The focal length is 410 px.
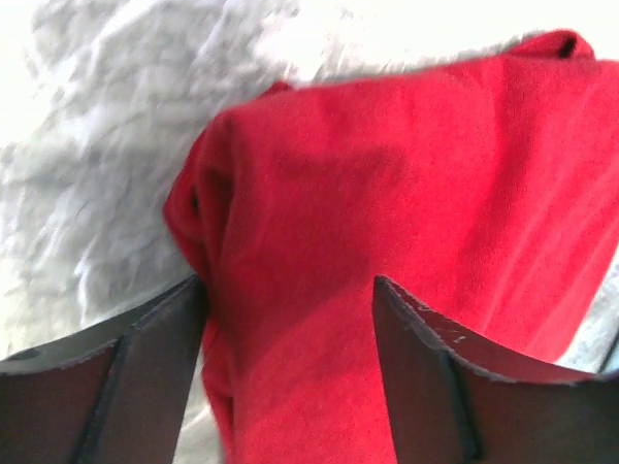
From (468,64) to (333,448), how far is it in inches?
6.64

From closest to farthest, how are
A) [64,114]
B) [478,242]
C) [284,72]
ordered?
[64,114] → [284,72] → [478,242]

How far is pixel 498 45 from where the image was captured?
177 mm

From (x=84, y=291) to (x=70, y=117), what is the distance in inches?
2.18

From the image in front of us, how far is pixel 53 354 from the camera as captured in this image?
73 mm

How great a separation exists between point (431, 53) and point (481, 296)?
0.343ft

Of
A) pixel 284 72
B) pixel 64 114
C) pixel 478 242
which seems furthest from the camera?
pixel 478 242

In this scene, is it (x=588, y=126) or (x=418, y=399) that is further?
(x=588, y=126)

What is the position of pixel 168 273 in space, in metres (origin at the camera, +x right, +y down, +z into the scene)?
(-0.050, 0.015, 0.142)

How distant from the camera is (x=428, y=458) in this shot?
0.261ft

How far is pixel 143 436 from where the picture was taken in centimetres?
9.2

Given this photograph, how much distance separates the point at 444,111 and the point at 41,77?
0.128 m

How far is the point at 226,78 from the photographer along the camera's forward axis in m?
0.125

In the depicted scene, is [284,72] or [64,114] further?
[284,72]

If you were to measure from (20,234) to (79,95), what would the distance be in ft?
0.143

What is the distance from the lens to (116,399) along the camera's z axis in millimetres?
78

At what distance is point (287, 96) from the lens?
12.5 centimetres

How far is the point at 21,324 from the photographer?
0.123m

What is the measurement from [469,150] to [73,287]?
0.497 feet

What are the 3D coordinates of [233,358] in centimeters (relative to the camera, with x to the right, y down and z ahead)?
(-2.7, 4.4, 14.1)

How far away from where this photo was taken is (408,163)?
146 millimetres

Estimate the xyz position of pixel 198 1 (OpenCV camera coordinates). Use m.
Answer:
(-0.031, -0.065, 0.112)

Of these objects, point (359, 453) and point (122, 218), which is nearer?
point (122, 218)
